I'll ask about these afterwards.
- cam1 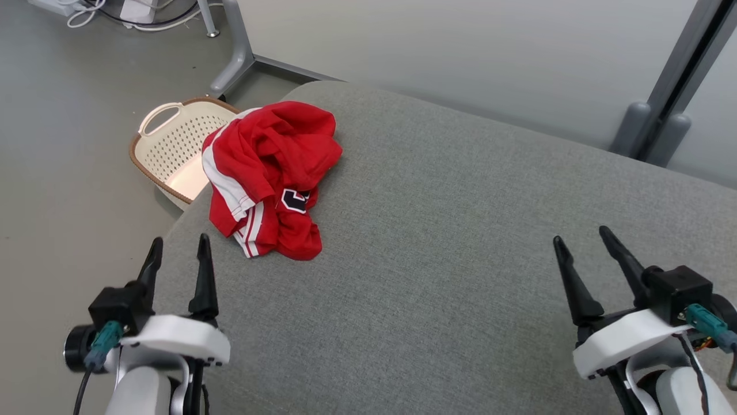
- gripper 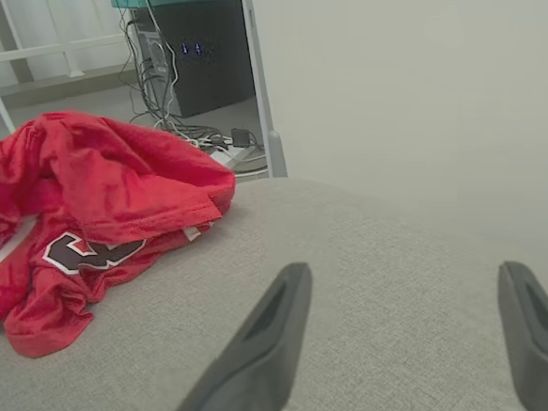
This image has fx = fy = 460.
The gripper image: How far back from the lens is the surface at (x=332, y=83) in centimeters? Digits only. 94.5
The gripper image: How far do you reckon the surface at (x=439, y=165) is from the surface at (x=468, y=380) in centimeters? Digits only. 59.8
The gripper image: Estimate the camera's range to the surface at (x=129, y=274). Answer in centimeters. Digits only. 42.0
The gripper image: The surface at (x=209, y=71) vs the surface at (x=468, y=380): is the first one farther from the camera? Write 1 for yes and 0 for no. 1
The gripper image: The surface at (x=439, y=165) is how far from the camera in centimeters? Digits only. 79.2
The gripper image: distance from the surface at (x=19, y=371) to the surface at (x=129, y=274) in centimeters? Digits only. 10.3
